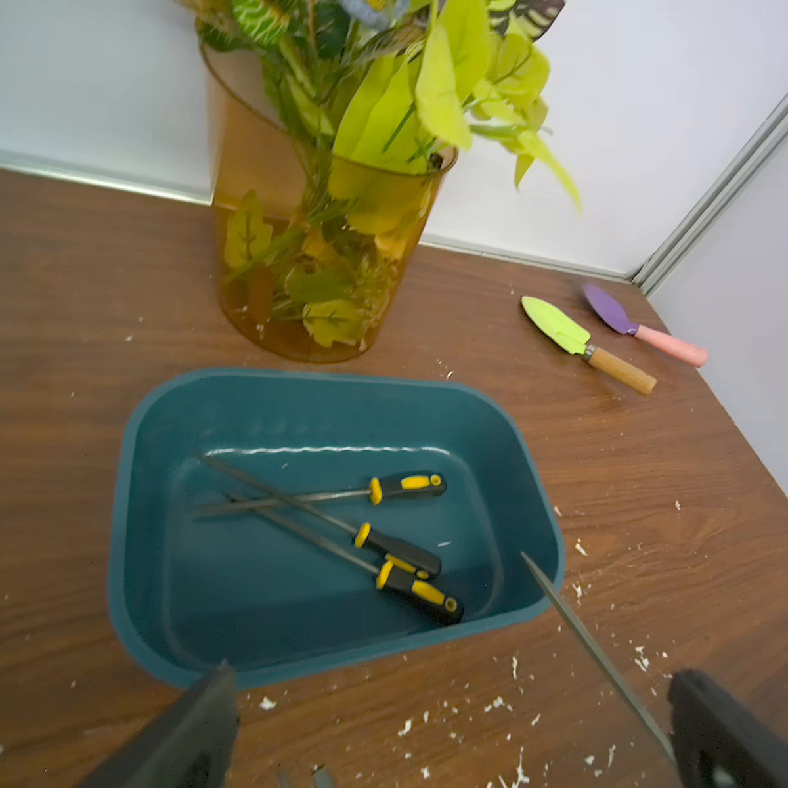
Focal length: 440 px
For the gripper to line up with the amber vase, what vertical move in the gripper's frame is needed, in centimeters? Leave out the unit. Positive means up.

7.0

What's the approach-axis offset to the amber vase from the fingertips, in centimeters? Leave out the unit.

26.0

Would you say the amber vase is left or right of the gripper?

left

